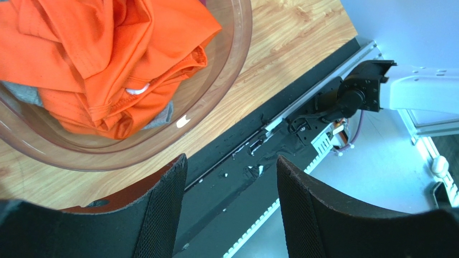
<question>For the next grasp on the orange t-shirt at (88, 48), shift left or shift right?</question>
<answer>left</answer>
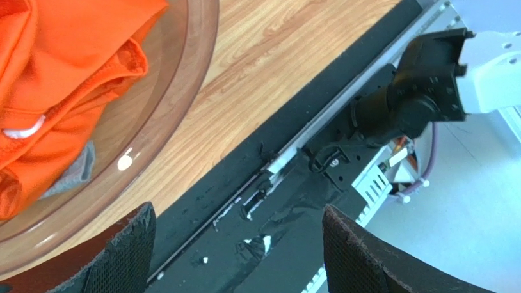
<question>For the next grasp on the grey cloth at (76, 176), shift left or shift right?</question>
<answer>left</answer>
